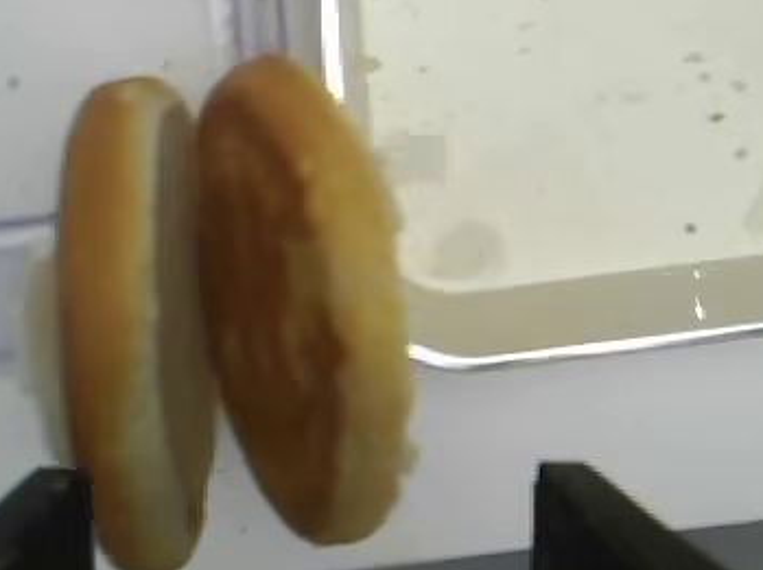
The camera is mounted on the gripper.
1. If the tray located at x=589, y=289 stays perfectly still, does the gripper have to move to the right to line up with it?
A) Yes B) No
A)
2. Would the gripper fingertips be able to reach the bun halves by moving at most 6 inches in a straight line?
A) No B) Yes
B)
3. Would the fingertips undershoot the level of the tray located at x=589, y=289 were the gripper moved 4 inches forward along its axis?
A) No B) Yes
B)
